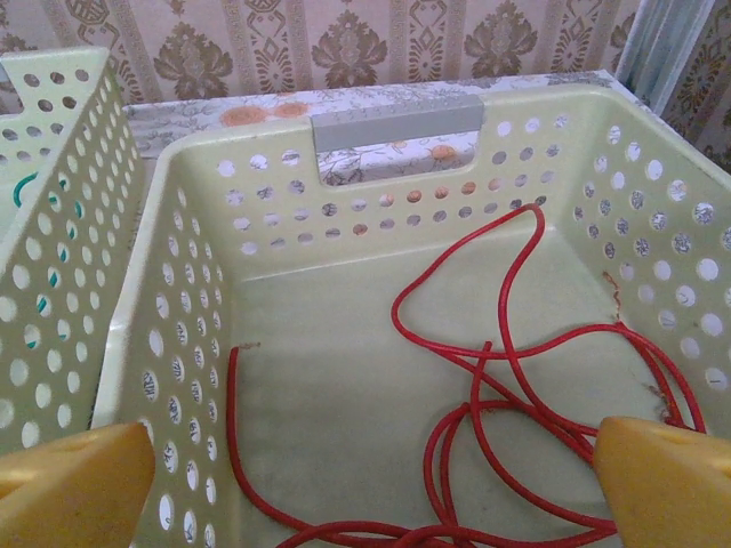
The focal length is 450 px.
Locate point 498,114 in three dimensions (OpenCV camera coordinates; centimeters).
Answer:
(6.1, -7.5, 20.9)

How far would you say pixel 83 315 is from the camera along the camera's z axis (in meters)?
0.19

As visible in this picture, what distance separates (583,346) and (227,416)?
0.532 ft

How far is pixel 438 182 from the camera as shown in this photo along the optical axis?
22.7cm

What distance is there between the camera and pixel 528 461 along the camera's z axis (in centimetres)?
17.0

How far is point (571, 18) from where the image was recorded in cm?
40.4

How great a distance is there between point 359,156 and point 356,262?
0.374ft

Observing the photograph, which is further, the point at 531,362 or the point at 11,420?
the point at 531,362

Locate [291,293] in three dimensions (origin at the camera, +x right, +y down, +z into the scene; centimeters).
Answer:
(-4.0, 1.1, 23.4)

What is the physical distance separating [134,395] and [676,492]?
0.12 metres

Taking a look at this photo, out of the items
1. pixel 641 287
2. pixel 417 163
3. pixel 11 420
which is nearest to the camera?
pixel 11 420

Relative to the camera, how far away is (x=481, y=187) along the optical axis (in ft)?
0.77

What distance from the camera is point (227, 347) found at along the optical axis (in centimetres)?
20.7

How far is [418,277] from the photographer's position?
235mm

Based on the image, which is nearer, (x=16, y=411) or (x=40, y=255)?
(x=16, y=411)

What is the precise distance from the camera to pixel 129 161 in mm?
280

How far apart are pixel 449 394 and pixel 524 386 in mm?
32

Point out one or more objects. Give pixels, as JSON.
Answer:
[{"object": "red cable", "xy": [509, 353]}]
